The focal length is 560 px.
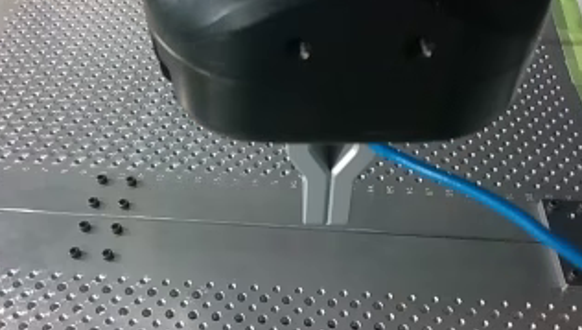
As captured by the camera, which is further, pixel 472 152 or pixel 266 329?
pixel 472 152

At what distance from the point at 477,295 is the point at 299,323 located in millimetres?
162

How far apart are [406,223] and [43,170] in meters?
0.38

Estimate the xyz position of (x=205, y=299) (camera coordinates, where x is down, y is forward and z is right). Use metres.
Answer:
(0.118, 0.485, -0.075)

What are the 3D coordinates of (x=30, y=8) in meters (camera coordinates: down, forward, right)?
(-0.215, 0.779, -0.358)

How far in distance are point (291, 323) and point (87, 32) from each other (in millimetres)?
492

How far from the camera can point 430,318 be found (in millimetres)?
480

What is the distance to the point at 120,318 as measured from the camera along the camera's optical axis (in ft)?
1.55

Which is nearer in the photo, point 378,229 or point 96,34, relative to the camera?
point 378,229

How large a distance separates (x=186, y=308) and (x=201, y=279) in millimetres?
31

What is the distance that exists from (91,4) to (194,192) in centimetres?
38.1

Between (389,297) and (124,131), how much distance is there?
1.113ft

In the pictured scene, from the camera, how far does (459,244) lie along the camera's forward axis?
1.746 feet

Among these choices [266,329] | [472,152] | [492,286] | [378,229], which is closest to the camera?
[266,329]

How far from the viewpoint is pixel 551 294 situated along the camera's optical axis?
499mm

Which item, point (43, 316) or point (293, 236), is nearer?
point (43, 316)

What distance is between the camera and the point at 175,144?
2.005 feet

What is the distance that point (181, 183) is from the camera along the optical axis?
574 millimetres

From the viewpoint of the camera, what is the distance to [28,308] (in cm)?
47.7

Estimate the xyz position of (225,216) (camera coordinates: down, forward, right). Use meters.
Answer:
(0.051, 0.547, -0.064)

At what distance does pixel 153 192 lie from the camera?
0.56 m

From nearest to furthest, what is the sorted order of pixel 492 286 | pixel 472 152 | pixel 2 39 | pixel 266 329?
pixel 266 329
pixel 492 286
pixel 472 152
pixel 2 39

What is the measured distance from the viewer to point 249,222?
1.780 ft
